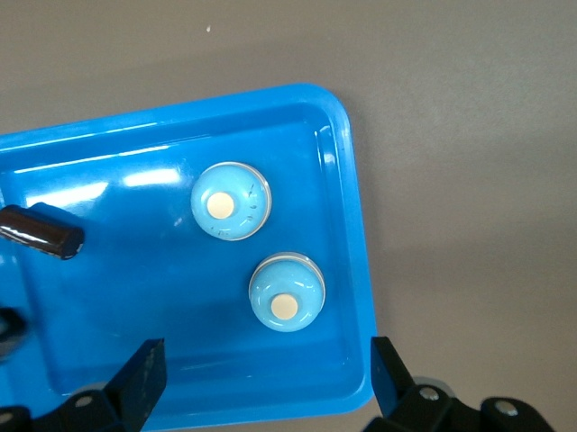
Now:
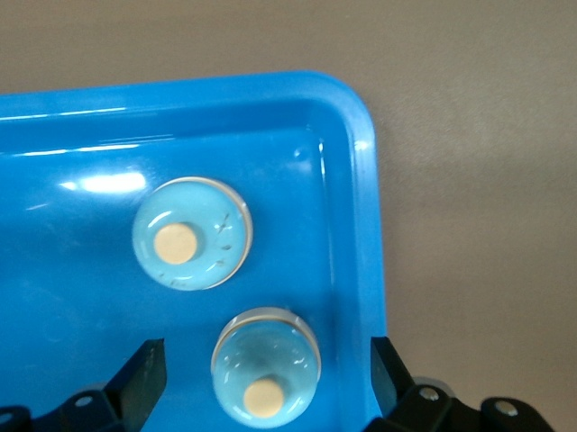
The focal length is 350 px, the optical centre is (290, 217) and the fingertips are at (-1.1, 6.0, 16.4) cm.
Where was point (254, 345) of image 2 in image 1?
[277, 274]
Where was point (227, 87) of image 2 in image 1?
[245, 99]
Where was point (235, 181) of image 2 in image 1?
[257, 163]
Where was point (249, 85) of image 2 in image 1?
[260, 97]
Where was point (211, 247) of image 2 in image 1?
[243, 207]
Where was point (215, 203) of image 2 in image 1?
[244, 178]
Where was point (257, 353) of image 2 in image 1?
[279, 279]
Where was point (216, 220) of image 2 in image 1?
[246, 189]
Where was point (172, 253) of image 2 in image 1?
[218, 212]
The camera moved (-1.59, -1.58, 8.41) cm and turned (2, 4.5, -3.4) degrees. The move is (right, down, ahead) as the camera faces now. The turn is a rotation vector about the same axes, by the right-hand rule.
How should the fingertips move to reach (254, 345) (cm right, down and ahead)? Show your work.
Match in image 1: (277, 274)
Lens distortion: small
Corrected for the turn = (277, 274) rotated by (-2, -4.5, 3.4) degrees = (245, 285)
Disparity in y = 285 - 345 = -60 px
Pixels from centre = 285 - 217 = 68 px
Depth = (focal length * move down - pixels from centre * move ahead) / disparity = (350 * (-1.58) - 68 * 8.41) / (-60) = (-553 - 571.88) / (-60) = -1124.88 / (-60) = 18.7 cm
Right of the camera = (x - centre x) * depth / focal length = (254 - 290) * 18.7 / 350 = -1.9 cm
Down from the camera = (y - centre y) * depth / focal length = (345 - 217) * 18.7 / 350 = 6.8 cm
From the fingertips = (right, down, depth) - fingertips = (-1.9, 6.8, 18.7) - (-1.1, 6.0, 16.4) = (-0.8, 0.8, 2.3) cm
Between the fingers? no
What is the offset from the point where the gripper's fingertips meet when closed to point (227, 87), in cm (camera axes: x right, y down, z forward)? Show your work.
Match in image 1: (245, 99)
Lens distortion: small
Corrected for the turn = (245, 99) rotated by (-2, -4.5, 3.4) degrees = (224, 108)
Disparity in y = 108 - 87 = 21 px
Pixels from centre = 108 - 217 = -109 px
Depth = (focal length * move down - pixels from centre * move ahead) / disparity = (350 * (-1.58) - (-109) * 8.41) / 21 = (-553 - (-916.69)) / 21 = 363.69 / 21 = 17.3 cm
Right of the camera = (x - centre x) * depth / focal length = (227 - 290) * 17.3 / 350 = -3.1 cm
Down from the camera = (y - centre y) * depth / focal length = (87 - 217) * 17.3 / 350 = -6.4 cm
From the fingertips = (right, down, depth) - fingertips = (-3.1, -6.4, 17.3) - (-1.1, 6.0, 16.4) = (-2.0, -12.4, 0.9) cm
Between the fingers? no
